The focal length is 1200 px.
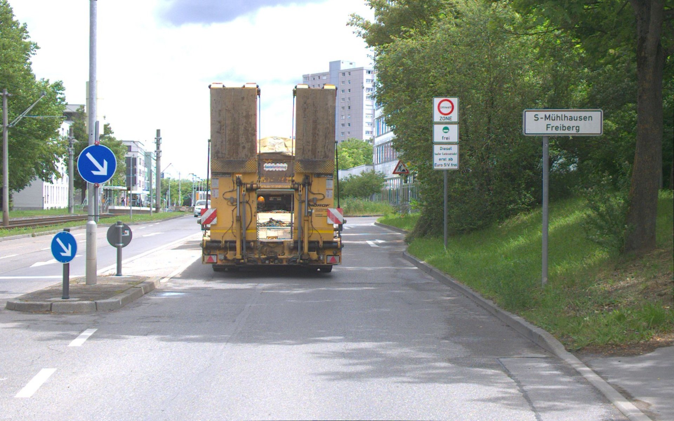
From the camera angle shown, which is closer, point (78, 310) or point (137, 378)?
point (137, 378)

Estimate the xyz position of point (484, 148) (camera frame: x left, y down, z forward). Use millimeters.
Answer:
(-4204, -1605, 33851)

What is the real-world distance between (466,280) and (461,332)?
654cm

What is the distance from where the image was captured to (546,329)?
12870mm

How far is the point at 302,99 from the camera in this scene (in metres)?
21.2

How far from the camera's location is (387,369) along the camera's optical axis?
1051 centimetres

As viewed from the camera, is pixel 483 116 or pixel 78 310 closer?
pixel 78 310

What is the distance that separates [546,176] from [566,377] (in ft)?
75.7

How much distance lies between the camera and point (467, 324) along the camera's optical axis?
14287mm

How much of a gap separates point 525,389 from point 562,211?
71.1 feet

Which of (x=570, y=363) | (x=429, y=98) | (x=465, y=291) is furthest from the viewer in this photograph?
(x=429, y=98)

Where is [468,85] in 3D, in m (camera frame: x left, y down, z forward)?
(-3.54, -3.17, 31.88)

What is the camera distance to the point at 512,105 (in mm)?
31908

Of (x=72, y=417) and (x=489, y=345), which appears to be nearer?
(x=72, y=417)

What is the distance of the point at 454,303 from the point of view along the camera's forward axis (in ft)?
55.5

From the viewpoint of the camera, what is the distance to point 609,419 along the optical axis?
326 inches

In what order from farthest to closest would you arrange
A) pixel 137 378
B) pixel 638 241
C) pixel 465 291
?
pixel 465 291, pixel 638 241, pixel 137 378

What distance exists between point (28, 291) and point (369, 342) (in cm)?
768

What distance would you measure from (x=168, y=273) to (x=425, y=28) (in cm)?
1319

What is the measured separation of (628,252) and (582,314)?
2846 mm

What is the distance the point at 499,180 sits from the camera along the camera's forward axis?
3363cm

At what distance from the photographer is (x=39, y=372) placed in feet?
33.3

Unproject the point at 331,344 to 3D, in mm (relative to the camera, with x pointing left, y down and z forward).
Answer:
(33, 1383, 12128)
